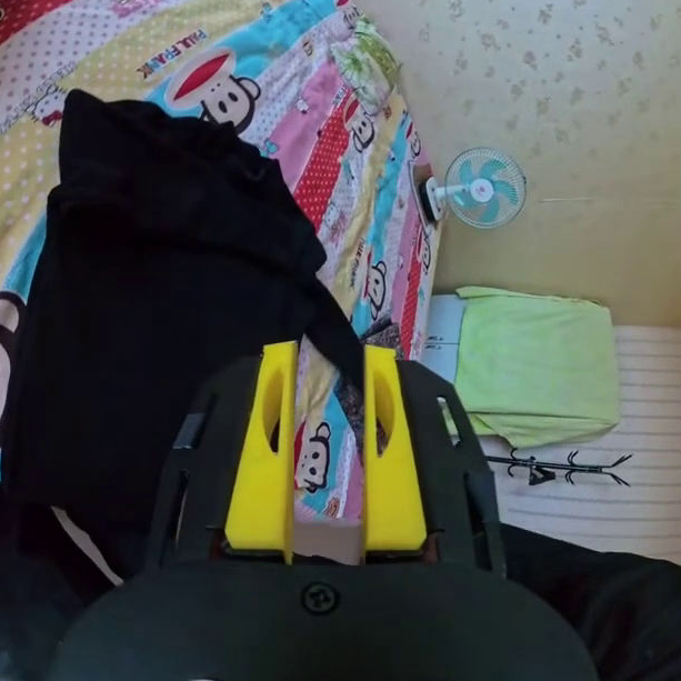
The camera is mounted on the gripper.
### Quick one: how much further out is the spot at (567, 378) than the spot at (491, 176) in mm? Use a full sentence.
Along the depth axis, the spot at (567, 378) lies beyond the spot at (491, 176) by 583 millimetres.

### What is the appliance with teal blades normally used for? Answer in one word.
Cooling

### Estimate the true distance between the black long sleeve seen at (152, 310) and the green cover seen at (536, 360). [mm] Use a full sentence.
distance from the black long sleeve seen at (152, 310) to the green cover seen at (536, 360) is roughly 2103 millimetres

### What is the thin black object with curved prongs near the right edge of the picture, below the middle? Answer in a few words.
A black coat stand

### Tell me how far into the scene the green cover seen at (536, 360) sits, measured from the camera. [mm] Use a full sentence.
The scene depth at the green cover seen at (536, 360) is 1808 millimetres.

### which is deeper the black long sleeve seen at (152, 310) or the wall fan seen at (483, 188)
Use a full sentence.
Measured from the camera, the farther of the black long sleeve seen at (152, 310) and the wall fan seen at (483, 188) is the wall fan.

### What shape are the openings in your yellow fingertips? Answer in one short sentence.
They are rounded, elongated ovals.

